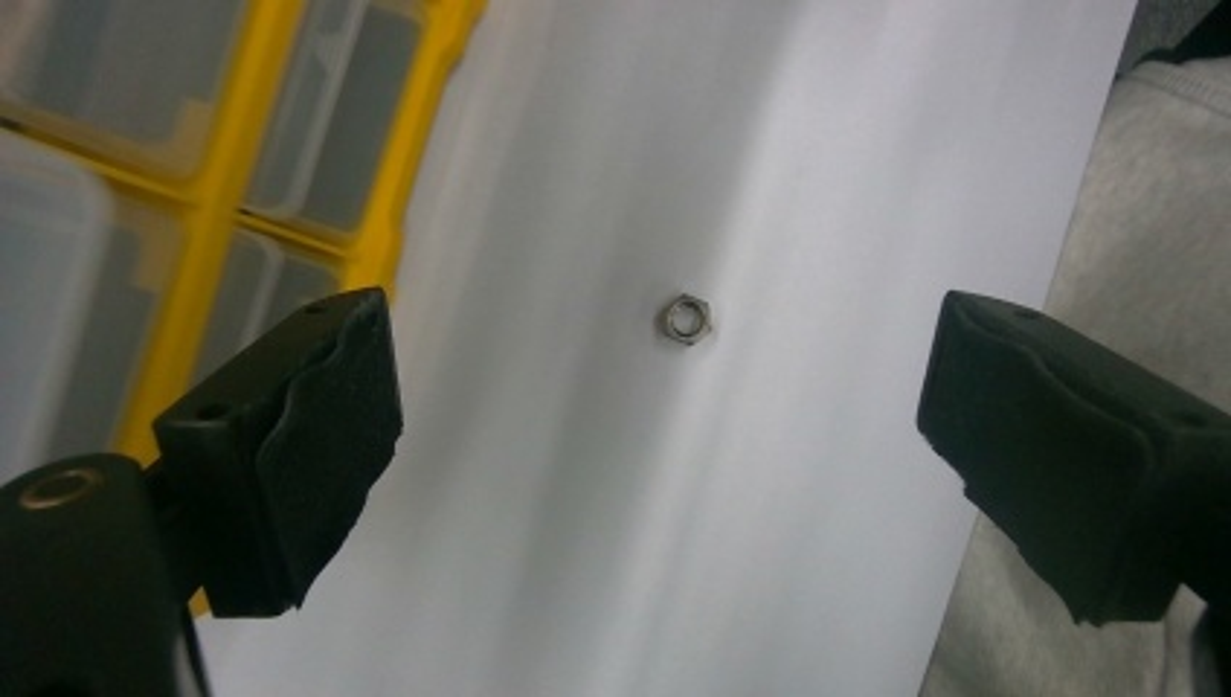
A grasp on the small hex nut requires a jaw opening of about 2.2 centimetres.
The camera sees the small hex nut at a depth of 29.0 centimetres.
